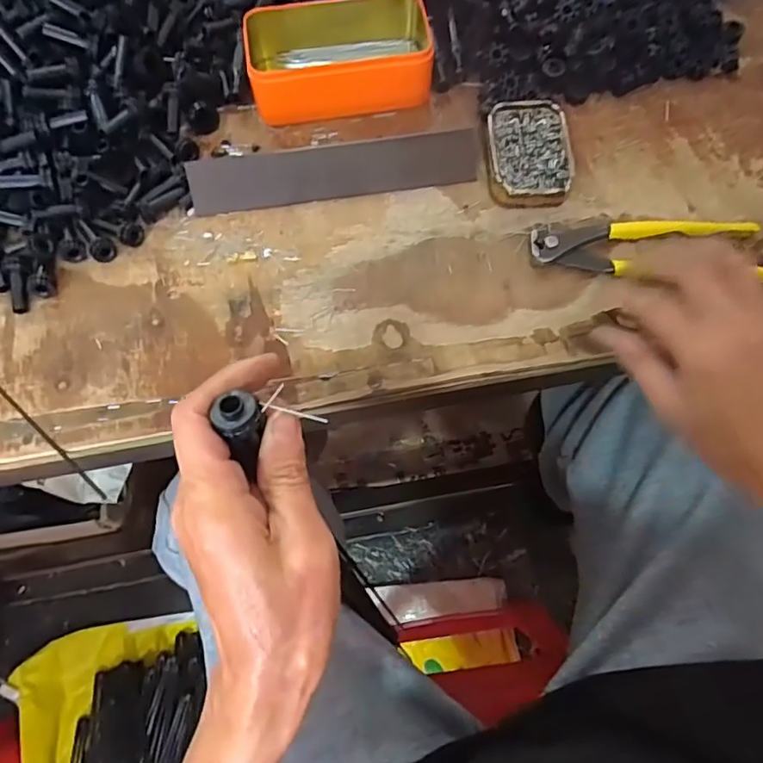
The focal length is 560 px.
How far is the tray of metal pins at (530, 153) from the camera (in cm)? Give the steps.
Endpoints: (529, 100), (529, 207)
Actual size ≈ 8.3 cm
Apparent size = 207 − 100 = 107 px
Depth = focal length × actual size ÷ apparent size = 560 × 8.3 ÷ 107 = 43.4 cm
